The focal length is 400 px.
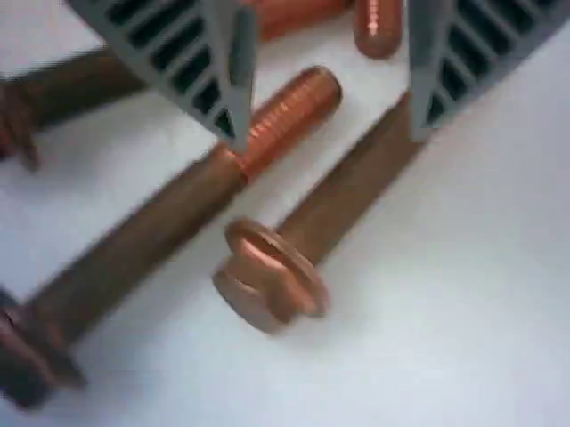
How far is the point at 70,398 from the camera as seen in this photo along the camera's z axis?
0.212 metres

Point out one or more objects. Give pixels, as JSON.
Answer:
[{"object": "bolts", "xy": [268, 285]}]
